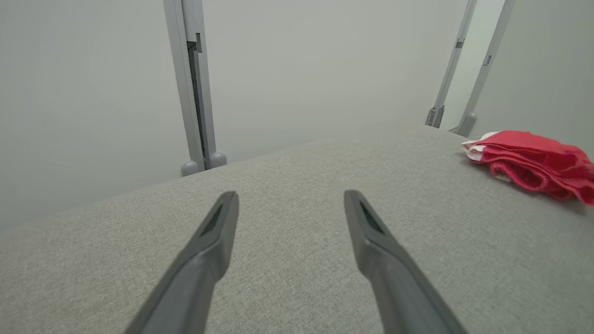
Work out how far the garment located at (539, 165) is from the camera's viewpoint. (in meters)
It's roughly 0.313 m from the lens.
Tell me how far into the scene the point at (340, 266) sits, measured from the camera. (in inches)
Somewhere near 8.1 in.
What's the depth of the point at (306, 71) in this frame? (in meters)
Maybe 0.706 m.
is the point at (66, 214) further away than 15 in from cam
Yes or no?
No.
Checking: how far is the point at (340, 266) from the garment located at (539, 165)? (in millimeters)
Around 293 mm, point to point.
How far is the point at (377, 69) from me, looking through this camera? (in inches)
Roughly 33.8 in.
